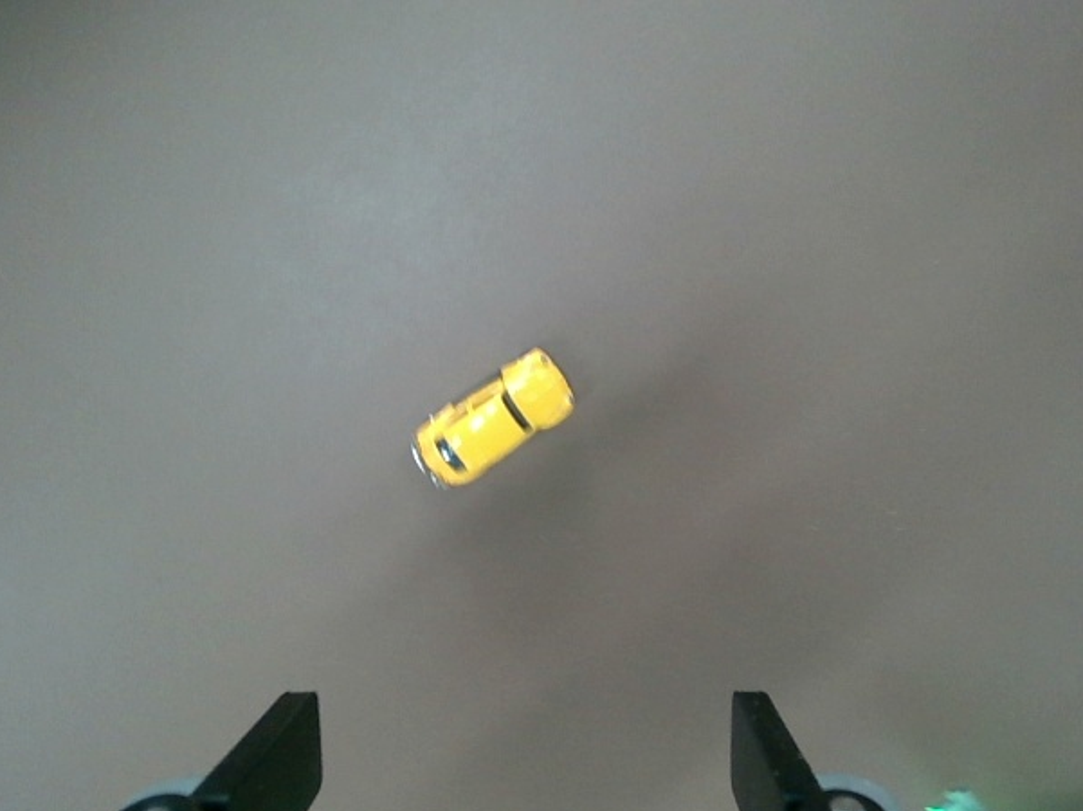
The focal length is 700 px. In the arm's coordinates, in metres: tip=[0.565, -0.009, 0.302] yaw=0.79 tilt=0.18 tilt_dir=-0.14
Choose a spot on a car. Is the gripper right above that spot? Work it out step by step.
Car: at (496, 417)
Spot straight below the gripper: (504, 433)
Gap right in the image ≈ -0.004 m
Gap up in the image ≈ 0.011 m
Image right, in the arm's axes = (cos(yaw), sin(yaw)) = (cos(0.79), sin(0.79)) = (0.704, 0.710)
Image up, in the arm's axes = (-sin(yaw), cos(yaw)) = (-0.710, 0.704)
Move = gap right · image right + gap up · image up = -0.004 · (0.704, 0.710) + 0.011 · (-0.710, 0.704) = (-0.011, 0.005) m
New position = tip + move = (0.565, -0.009) + (-0.011, 0.005) = (0.554, -0.004) m
Distance to move = √((-0.011)² + 0.005²) = 0.012 m
Lined up (within 0.02 m)? 0.012 < 0.02, so yes
